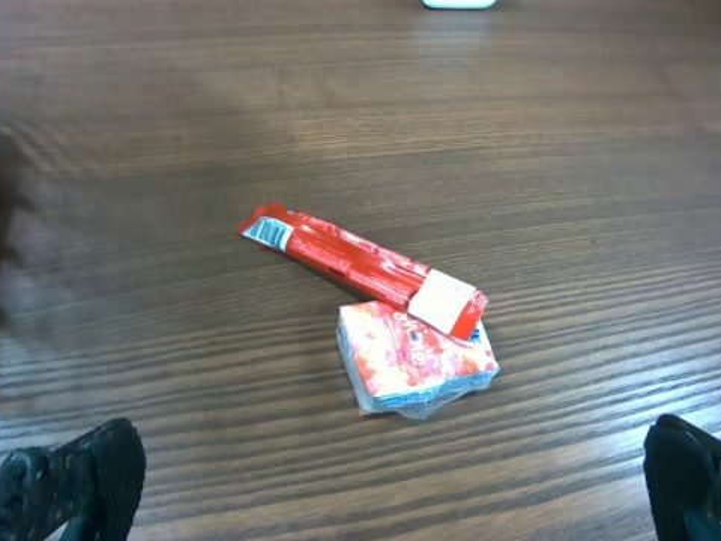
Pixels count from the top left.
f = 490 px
[INFO] estimated 3D distance, the surface at x=667, y=259 to the surface at x=407, y=143: 20.6 cm
[INFO] depth order the surface at x=508, y=29 vs the surface at x=667, y=259 - farther: the surface at x=508, y=29
[INFO] the surface at x=334, y=254-the surface at x=310, y=462 closer to camera: the surface at x=310, y=462
[INFO] shallower of the surface at x=158, y=284 and the surface at x=431, y=227: the surface at x=158, y=284
